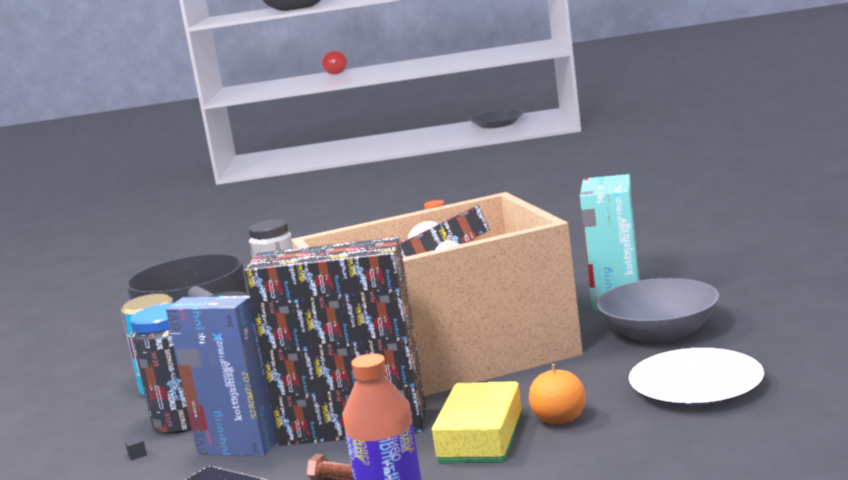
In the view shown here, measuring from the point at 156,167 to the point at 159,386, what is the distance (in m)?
1.808

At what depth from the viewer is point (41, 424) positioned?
142.2cm

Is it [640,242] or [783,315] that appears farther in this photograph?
[640,242]

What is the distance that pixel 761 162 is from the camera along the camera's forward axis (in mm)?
2166

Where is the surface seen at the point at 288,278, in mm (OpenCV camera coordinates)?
(-145, 41, 1203)

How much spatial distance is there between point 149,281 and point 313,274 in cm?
58.7

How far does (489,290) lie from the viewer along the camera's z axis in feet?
4.372

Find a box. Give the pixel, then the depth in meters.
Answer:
(329,330), 1.217 meters

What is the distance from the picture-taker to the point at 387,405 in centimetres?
102.1

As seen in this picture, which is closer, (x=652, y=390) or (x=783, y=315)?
(x=652, y=390)

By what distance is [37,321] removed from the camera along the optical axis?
6.054ft

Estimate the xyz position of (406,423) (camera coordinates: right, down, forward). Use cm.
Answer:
(-1.6, 16.8, 103.2)

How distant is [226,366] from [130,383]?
0.350 metres

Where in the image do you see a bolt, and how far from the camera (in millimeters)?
[327,469], 1156 millimeters

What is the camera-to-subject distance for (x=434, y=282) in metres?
1.309

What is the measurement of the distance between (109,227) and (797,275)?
4.865 ft

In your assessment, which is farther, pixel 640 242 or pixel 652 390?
pixel 640 242

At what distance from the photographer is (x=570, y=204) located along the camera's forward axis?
2.071 meters

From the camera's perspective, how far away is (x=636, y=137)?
8.332ft
